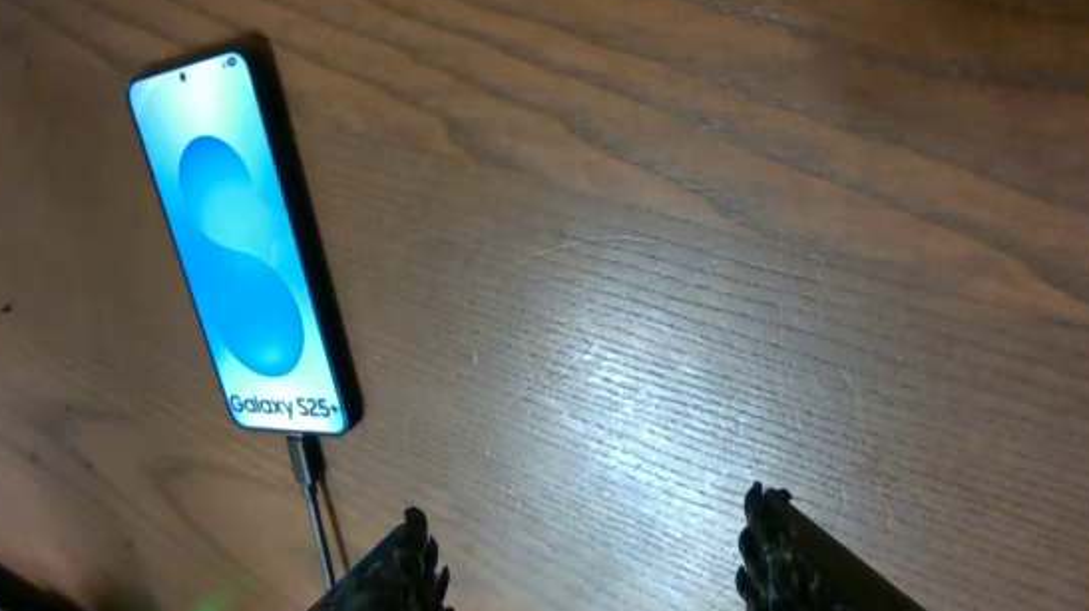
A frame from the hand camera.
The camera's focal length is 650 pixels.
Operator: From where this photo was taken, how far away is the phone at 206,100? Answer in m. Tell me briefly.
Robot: From where the picture was taken, the phone at 206,100 is about 0.245 m away.
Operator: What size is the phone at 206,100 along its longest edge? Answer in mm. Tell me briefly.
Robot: The longest side of the phone at 206,100 is approximately 155 mm.
